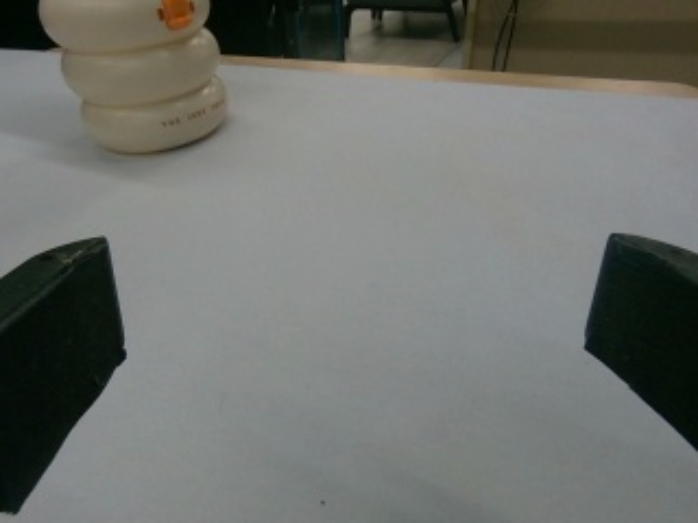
(1) How far does the camera sit from the surface at (x=177, y=402)?
1) 8 cm 2) 16 cm 3) 32 cm
Solution: 2)
(2) What's the spatial distance between the surface at (x=177, y=402) and the surface at (x=129, y=81)?
1) 37 cm 2) 21 cm 3) 64 cm 4) 110 cm
Solution: 2)
(3) Quick one: depth of the surface at (x=696, y=219)?
1) 40 cm 2) 13 cm 3) 23 cm
Solution: 3)
(4) What's the depth of the surface at (x=129, y=81) in this frame?
1) 17 cm 2) 6 cm 3) 10 cm 4) 28 cm
Solution: 4)
(5) Looking at this photo, what's the depth of the surface at (x=169, y=129)?
1) 15 cm 2) 4 cm 3) 7 cm 4) 30 cm
Solution: 4)
(6) Given the surface at (x=631, y=68) and the surface at (x=592, y=467), return the one closer to the camera.
1) the surface at (x=631, y=68) 2) the surface at (x=592, y=467)
Solution: 2)
(7) Report the depth value at the surface at (x=27, y=38).
1) 84 cm 2) 121 cm
Solution: 1)
